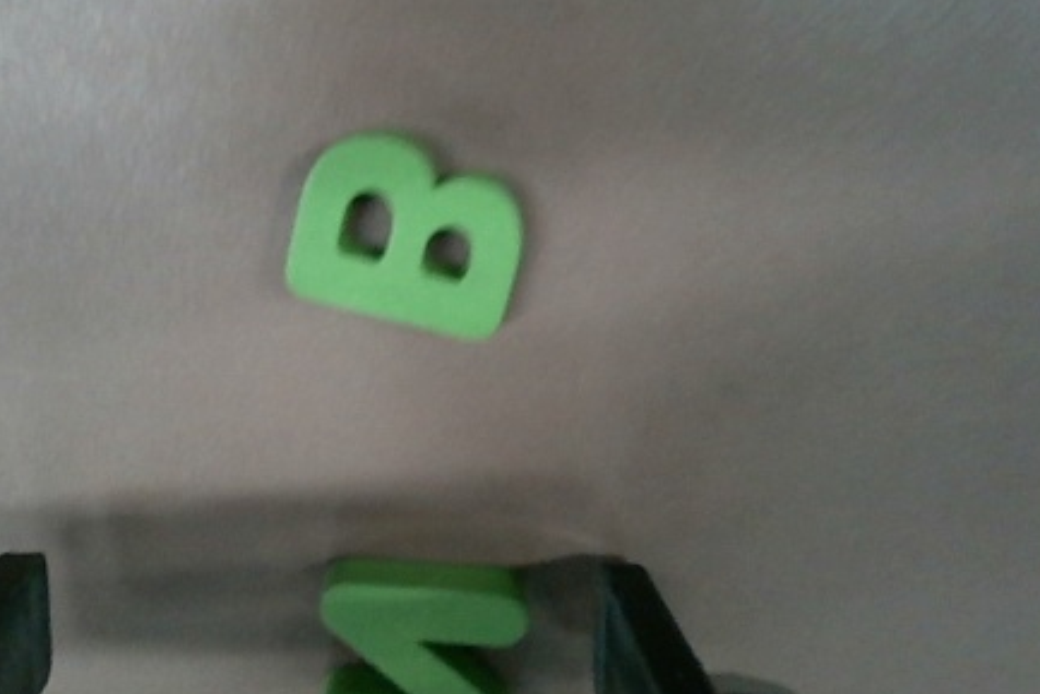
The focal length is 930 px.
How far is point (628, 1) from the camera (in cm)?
12.6
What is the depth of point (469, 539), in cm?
14.6
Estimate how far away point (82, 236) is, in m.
0.139
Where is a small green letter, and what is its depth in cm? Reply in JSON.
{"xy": [399, 282], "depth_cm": 12.9}
